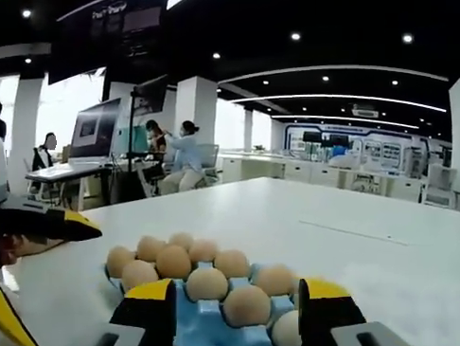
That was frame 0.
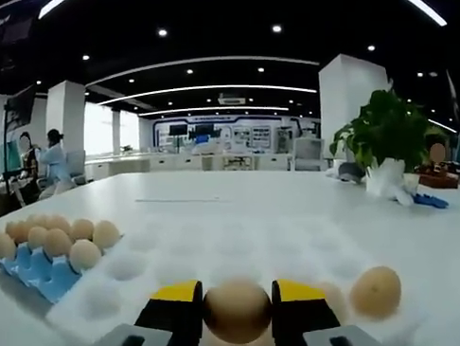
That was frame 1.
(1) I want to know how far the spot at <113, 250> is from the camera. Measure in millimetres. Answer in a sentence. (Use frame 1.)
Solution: It's about 192 millimetres away.
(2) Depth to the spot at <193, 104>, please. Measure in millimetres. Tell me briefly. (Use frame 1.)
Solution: 5933 millimetres or so.
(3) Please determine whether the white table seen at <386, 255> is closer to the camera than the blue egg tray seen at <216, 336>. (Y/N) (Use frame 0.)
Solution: N
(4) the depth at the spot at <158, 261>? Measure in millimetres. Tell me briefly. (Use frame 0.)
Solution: Roughly 203 millimetres.
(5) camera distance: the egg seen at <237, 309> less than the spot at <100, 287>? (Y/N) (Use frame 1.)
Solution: Y
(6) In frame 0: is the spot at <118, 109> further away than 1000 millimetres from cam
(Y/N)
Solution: N
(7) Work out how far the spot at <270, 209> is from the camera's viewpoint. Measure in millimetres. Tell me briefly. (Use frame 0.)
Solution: Roughly 577 millimetres.
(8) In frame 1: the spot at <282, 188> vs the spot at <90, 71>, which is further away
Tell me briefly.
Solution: the spot at <90, 71>
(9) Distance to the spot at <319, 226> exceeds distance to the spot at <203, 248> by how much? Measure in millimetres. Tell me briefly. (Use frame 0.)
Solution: About 220 millimetres.
